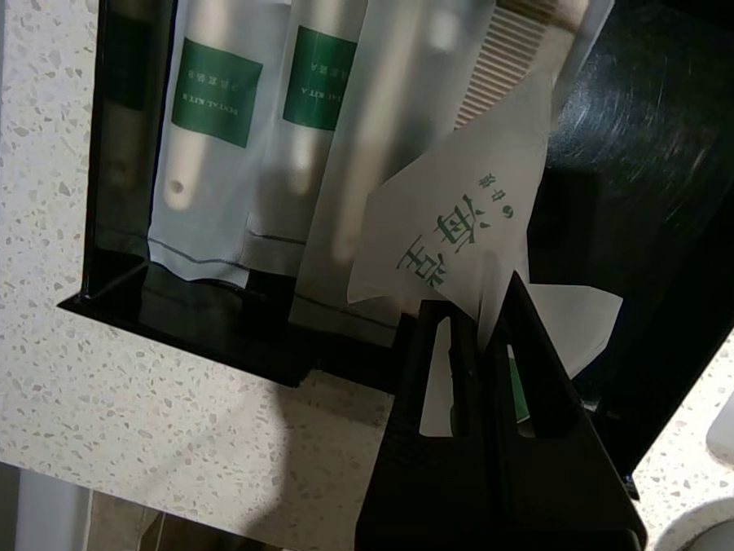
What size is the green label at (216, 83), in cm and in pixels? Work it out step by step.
Actual size: about 2.7 cm
Edge pixels: (206, 134), (223, 52)
Size in the image = sqrt((223 - 206)^2 + (134 - 52)^2) = 84 px
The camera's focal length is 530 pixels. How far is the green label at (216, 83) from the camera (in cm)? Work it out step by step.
Distance = focal length * actual size / size in the image = 530 * 2.7 / 84 = 17.0 cm
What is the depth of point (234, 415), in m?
0.247
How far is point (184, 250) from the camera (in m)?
0.204
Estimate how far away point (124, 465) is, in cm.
26.2
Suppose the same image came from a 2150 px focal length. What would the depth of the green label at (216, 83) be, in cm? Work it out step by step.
Distance = focal length * actual size / size in the image = 2150 * 2.7 / 84 = 69.1 cm
